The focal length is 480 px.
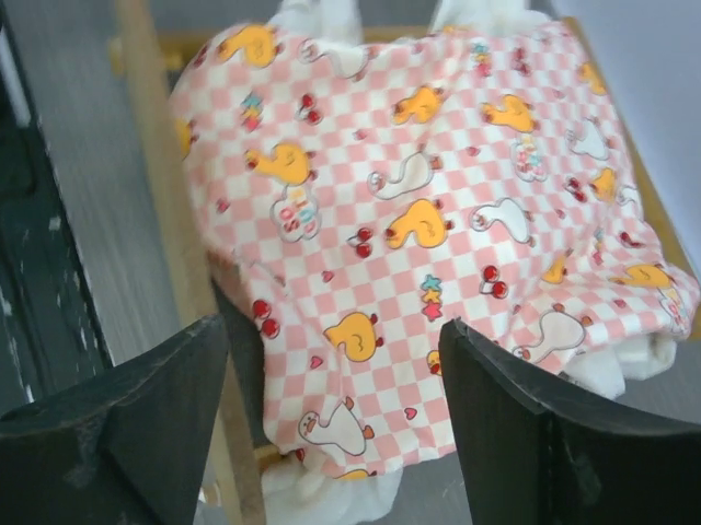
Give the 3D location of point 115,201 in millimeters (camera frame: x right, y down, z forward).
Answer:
(-218, -56, 434)

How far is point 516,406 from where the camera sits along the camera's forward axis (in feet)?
0.278

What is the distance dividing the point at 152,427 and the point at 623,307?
0.404 metres

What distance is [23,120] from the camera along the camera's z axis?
428 mm

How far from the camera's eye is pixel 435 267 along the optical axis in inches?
14.79

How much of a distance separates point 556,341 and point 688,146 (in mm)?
428

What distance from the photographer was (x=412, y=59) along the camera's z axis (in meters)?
0.420

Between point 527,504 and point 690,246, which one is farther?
point 690,246

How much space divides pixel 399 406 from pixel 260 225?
0.164m

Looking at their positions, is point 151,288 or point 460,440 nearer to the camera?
point 460,440

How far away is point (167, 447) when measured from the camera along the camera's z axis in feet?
0.317

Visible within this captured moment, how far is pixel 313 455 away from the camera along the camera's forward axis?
30.0cm

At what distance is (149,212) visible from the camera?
441mm

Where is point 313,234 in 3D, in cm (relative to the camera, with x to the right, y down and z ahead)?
(-2.9, -2.1, 36.8)

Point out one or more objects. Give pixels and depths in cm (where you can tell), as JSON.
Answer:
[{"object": "mattress", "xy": [409, 219], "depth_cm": 38.5}, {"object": "wooden rail", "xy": [168, 219]}]

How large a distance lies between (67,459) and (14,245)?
41.8 cm

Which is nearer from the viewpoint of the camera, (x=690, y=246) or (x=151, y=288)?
(x=151, y=288)

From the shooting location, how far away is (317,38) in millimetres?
392
